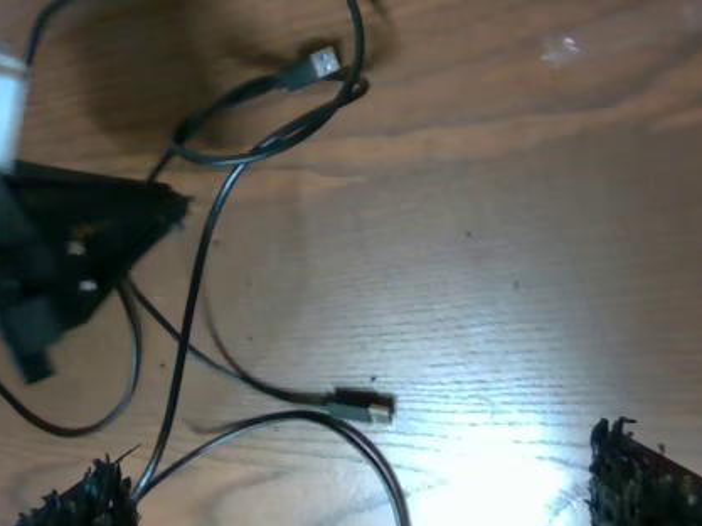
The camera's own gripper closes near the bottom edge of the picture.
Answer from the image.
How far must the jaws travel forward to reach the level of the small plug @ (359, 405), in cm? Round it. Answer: The small plug @ (359, 405) is 21 cm ahead.
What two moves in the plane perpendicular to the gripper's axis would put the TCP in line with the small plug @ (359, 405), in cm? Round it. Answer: Move the gripper 1 cm to the right and 13 cm down.
